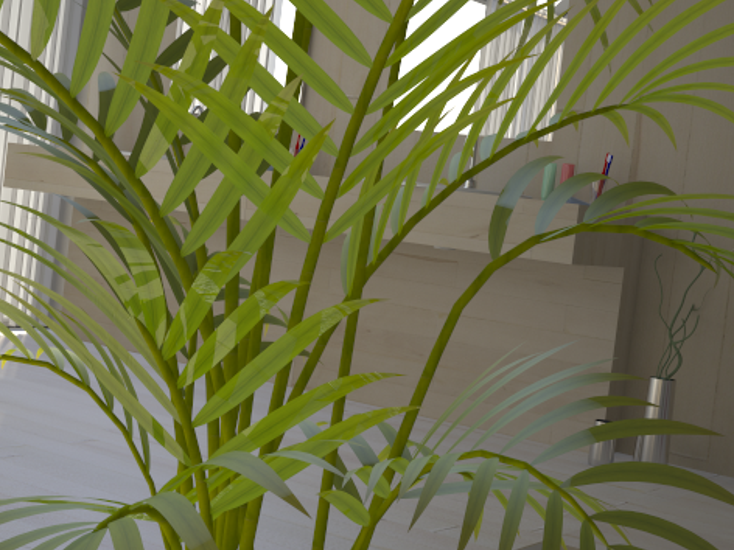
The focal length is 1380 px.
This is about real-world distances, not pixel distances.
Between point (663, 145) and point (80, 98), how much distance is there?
98.7 inches

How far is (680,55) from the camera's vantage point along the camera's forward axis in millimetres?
1174

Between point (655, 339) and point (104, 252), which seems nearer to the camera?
point (104, 252)

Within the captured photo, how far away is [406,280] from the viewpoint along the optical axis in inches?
189

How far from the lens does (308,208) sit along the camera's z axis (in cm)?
453

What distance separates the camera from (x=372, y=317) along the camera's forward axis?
486 centimetres

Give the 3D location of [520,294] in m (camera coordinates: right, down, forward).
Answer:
(0.50, 0.06, 4.56)

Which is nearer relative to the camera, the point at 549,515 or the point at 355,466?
the point at 549,515

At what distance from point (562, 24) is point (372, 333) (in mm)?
1244

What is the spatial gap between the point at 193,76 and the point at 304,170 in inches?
3.6

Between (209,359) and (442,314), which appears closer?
(209,359)

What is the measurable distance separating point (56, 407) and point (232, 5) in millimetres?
3382

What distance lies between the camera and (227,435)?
0.97m

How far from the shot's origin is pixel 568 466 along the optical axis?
4.14 meters

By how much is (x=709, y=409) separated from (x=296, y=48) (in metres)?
3.74

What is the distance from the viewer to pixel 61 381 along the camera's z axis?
4.52 meters

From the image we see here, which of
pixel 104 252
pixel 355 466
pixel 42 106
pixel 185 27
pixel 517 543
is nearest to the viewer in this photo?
pixel 104 252

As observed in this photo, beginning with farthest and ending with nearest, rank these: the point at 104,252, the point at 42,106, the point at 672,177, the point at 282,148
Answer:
the point at 672,177
the point at 42,106
the point at 282,148
the point at 104,252

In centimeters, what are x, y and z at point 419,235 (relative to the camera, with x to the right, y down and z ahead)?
(16, -12, 431)

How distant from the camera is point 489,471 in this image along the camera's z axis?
2.73 feet

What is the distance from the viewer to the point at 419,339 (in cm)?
476

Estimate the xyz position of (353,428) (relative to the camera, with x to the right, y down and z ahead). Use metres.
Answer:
(-0.01, 0.10, 0.86)

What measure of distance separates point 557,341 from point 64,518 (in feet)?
6.92
